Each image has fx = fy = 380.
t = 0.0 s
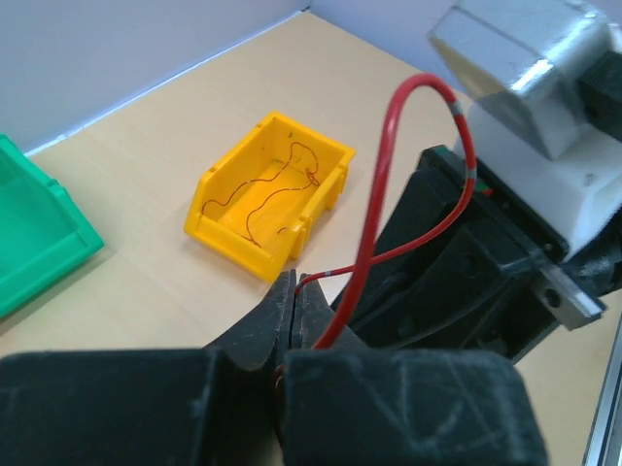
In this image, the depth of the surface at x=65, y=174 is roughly 47.0cm.
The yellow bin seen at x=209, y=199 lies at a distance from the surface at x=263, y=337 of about 35.6cm.
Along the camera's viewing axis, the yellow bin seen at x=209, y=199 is 41.8cm out.
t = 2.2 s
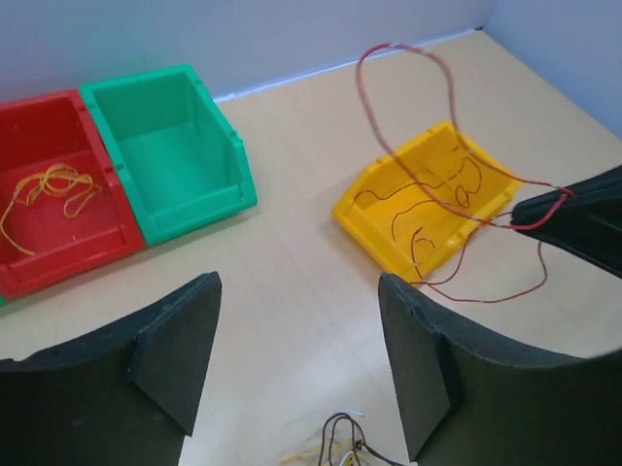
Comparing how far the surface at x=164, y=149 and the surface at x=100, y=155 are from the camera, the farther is the surface at x=164, y=149.
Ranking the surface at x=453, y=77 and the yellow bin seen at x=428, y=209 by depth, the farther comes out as the surface at x=453, y=77.
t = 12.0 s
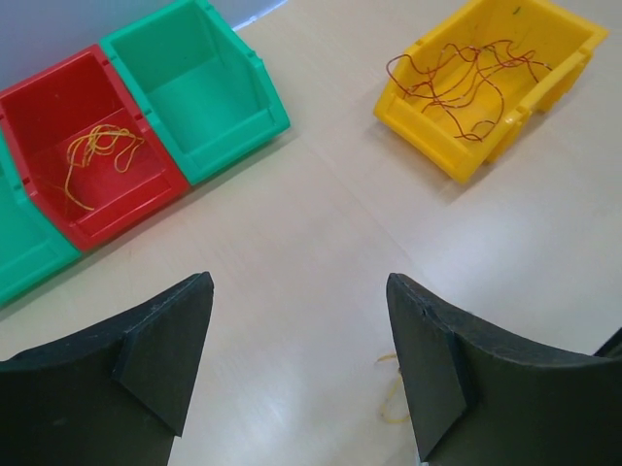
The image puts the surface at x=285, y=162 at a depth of 40.9cm.
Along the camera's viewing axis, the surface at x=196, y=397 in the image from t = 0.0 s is 3.3cm out.
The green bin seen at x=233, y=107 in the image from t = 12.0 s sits 44.1cm from the camera.
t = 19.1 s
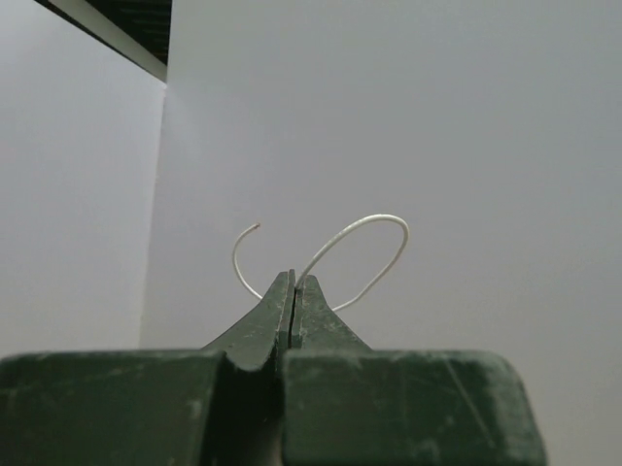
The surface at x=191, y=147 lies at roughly 54.4cm from the camera.
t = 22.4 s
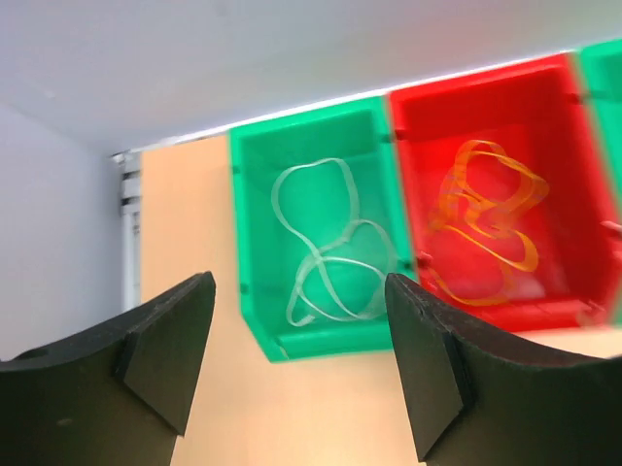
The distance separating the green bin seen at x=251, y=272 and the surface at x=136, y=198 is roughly 20.5cm.
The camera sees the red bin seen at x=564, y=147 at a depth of 25.2cm.
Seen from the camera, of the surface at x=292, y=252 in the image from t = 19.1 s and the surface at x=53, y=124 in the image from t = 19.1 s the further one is the surface at x=292, y=252 in the image from t = 19.1 s.
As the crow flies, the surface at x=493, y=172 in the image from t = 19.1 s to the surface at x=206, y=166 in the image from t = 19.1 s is 37.8cm.
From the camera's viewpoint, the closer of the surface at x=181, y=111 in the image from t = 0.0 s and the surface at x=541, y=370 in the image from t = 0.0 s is the surface at x=541, y=370 in the image from t = 0.0 s.
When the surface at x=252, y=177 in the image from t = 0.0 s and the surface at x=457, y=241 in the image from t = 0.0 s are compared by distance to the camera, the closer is the surface at x=457, y=241 in the image from t = 0.0 s.
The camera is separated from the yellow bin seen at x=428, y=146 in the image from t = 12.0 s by 36.2cm.
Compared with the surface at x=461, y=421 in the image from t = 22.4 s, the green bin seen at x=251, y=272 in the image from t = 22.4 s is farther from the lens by 19.8cm.
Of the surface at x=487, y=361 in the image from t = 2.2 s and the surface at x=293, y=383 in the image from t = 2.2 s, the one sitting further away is the surface at x=293, y=383 in the image from t = 2.2 s.
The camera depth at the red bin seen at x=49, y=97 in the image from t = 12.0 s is 39.7cm.
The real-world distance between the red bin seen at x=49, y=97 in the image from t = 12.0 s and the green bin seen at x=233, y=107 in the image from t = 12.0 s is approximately 19.1cm.
